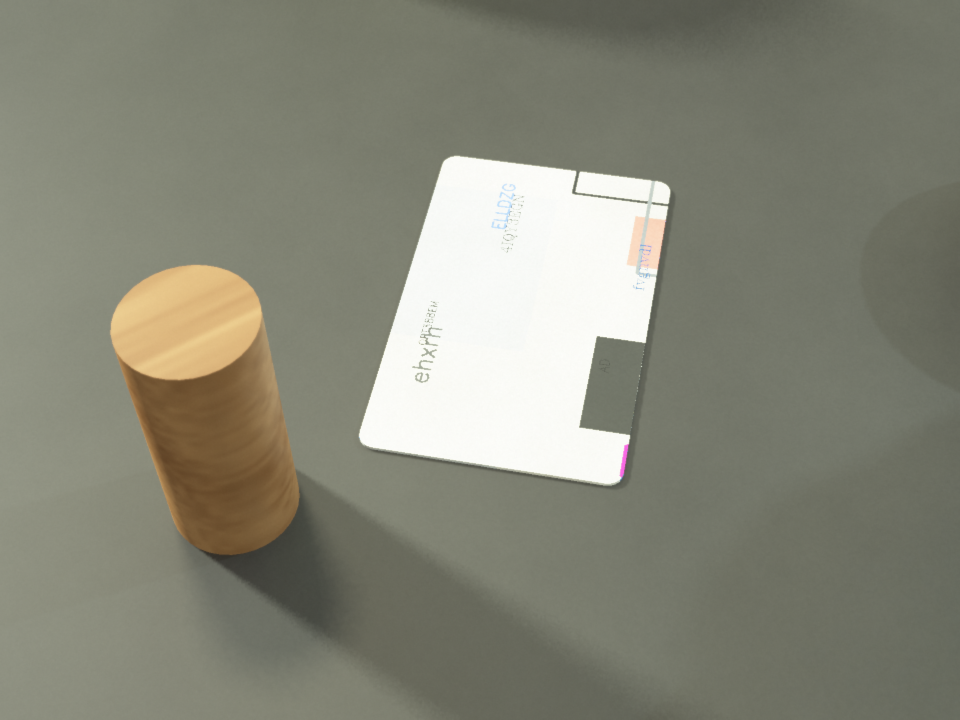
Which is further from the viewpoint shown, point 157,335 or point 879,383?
point 879,383

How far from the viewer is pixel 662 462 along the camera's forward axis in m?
0.29

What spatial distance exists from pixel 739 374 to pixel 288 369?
0.311ft

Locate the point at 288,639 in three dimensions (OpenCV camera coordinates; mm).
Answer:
(-35, 51, 263)

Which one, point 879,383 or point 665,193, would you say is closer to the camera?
point 879,383

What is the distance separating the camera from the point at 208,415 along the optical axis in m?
0.24

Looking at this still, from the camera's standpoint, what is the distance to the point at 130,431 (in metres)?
0.29

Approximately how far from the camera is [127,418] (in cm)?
29.5

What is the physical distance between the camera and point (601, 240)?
0.32 metres

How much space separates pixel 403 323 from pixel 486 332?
18 mm

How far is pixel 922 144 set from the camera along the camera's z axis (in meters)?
0.34

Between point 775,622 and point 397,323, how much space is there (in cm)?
10.2

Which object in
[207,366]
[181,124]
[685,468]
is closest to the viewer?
[207,366]

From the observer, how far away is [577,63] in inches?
14.28

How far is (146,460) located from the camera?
0.29 m

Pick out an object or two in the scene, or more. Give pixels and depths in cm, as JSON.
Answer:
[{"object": "cylinder", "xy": [208, 405], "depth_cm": 23.8}]

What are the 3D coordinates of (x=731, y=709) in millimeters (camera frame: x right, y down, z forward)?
(44, 62, 253)

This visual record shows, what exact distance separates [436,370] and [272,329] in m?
0.04
